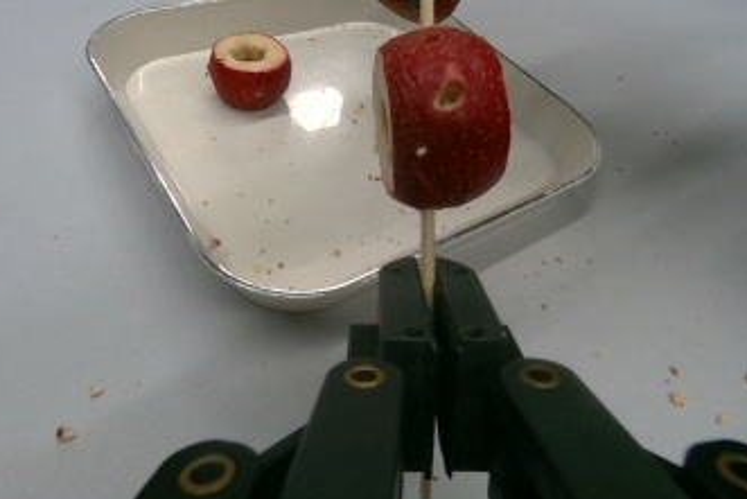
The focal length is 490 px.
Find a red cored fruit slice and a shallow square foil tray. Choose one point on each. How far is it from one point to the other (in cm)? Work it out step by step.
Red cored fruit slice: pixel (249, 64), depth ≈ 17.3 cm
Shallow square foil tray: pixel (294, 220), depth ≈ 15.6 cm
Gap in the image plane ≈ 6.0 cm
Depth gap = 17.3 - 15.6 = 1.7 cm
Straight-line distance = √(gap in the image plane² + depth gap²) = √(6.0² + 1.7²) = 6.2 cm
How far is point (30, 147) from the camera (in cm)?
16.4
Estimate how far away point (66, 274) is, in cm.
13.7
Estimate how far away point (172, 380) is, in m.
0.12
